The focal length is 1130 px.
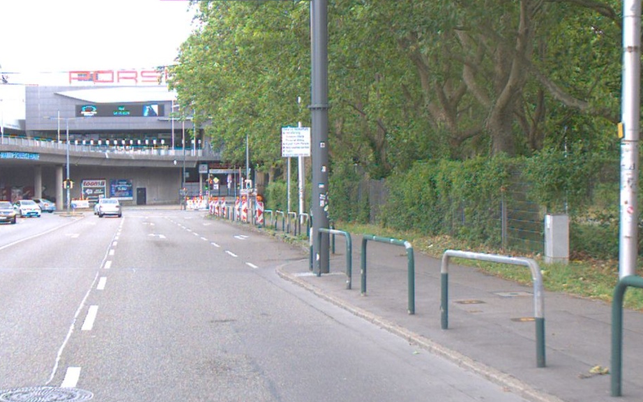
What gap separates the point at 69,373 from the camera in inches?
387

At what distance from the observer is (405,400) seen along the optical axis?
29.6ft

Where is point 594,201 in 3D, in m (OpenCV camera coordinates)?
(5.44, 0.01, 23.22)

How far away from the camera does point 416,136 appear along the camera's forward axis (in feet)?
141

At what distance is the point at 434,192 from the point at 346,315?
20509 millimetres

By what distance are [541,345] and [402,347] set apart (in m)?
1.53

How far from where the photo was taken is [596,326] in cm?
1278

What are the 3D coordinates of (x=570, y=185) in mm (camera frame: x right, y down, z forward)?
(5070, -306, 23715)

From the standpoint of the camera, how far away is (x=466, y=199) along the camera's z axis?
3085 centimetres

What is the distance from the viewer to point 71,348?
37.8 feet

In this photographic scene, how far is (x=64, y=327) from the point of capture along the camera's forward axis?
13400 mm

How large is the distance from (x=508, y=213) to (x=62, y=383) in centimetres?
1875

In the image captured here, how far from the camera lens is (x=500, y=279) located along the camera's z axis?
1993cm

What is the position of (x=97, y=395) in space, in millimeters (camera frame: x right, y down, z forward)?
(-1742, 1447, 8666)

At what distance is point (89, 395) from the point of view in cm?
872
